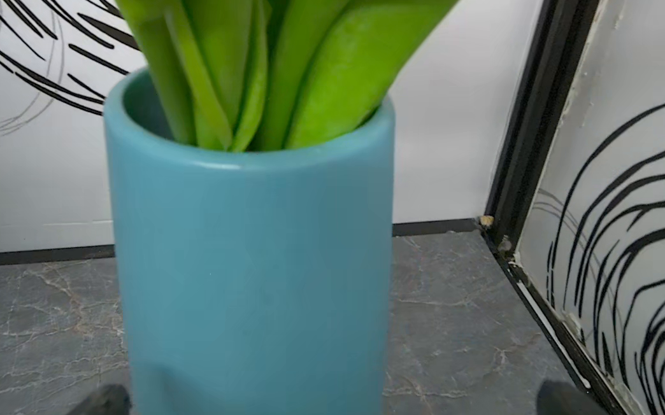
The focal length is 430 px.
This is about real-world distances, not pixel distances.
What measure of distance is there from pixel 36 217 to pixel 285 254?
15.19 inches

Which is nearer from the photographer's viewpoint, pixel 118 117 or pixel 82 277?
pixel 118 117

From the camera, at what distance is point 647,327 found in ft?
1.019

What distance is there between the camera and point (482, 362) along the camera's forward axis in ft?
1.012

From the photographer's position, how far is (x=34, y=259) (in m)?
0.372

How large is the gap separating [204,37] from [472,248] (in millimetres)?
366

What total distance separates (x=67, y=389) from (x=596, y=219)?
1.309 feet

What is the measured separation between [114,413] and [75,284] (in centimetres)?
29.9

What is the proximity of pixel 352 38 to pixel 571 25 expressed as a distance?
1.094 ft

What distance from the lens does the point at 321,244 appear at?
0.095 metres

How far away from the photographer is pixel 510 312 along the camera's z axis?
1.123 ft

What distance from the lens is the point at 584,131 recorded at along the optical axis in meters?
0.353

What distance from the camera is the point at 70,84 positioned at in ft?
1.080

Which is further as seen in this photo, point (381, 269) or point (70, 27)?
point (70, 27)

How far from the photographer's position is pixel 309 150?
87 mm

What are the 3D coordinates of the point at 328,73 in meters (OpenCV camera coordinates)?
(-0.001, -0.025, 0.082)

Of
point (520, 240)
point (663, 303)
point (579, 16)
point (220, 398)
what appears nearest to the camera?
point (220, 398)

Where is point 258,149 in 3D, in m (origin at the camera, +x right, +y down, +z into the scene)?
(-0.016, -0.012, 0.092)

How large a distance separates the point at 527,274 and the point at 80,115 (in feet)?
1.435

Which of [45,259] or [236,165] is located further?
[45,259]

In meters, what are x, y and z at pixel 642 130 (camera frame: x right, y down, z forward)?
(0.221, -0.052, 0.299)

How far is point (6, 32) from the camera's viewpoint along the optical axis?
30.3 cm

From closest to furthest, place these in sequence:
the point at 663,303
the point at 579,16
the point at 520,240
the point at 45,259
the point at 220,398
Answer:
1. the point at 220,398
2. the point at 663,303
3. the point at 579,16
4. the point at 45,259
5. the point at 520,240
